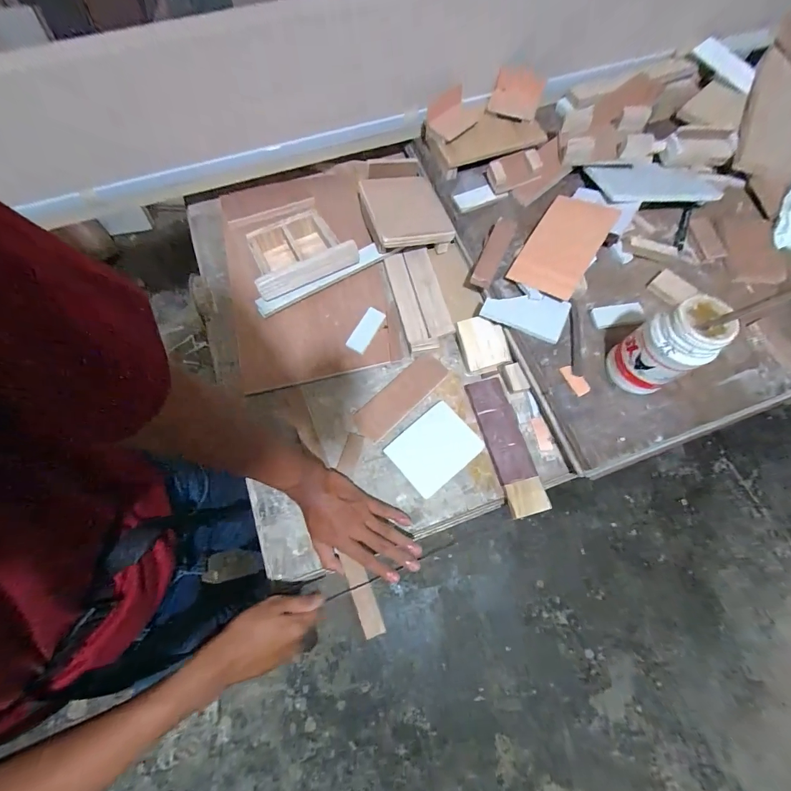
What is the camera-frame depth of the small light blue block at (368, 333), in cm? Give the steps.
Edges: (379, 311), (352, 350)
Actual size across the line of sight ≈ 7.7 cm
Size in the image = √((379 - 352)² + (350 - 311)²) = 47 px
Focal length ≈ 360 px
Depth = focal length · actual size / size in the image = 360 · 7.7 / 47 = 59.0 cm
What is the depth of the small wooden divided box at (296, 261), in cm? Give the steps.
Edges: (254, 283), (353, 240)
Actual size across the line of sight ≈ 17.9 cm
Size in the image = √((353 - 254)² + (283 - 240)²) = 108 px
Depth = focal length · actual size / size in the image = 360 · 17.9 / 108 = 59.7 cm
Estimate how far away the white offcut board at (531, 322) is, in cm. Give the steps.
Edges: (486, 298), (563, 328)
Actual size across the line of sight ≈ 12.5 cm
Size in the image = √((563 - 486)² + (328 - 298)²) = 83 px
Depth = focal length · actual size / size in the image = 360 · 12.5 / 83 = 54.2 cm
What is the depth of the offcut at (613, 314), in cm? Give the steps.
Edges: (591, 319), (644, 312)
Actual size across the line of sight ≈ 8.0 cm
Size in the image = √((644 - 591)² + (319 - 312)²) = 53 px
Depth = focal length · actual size / size in the image = 360 · 8.0 / 53 = 54.3 cm
